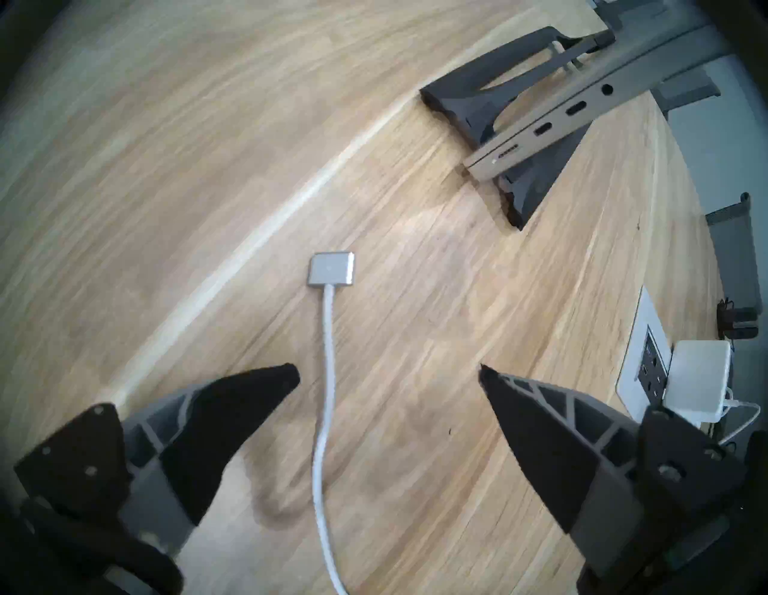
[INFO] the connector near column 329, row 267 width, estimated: 1.3 cm
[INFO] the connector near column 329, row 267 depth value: 11.4 cm
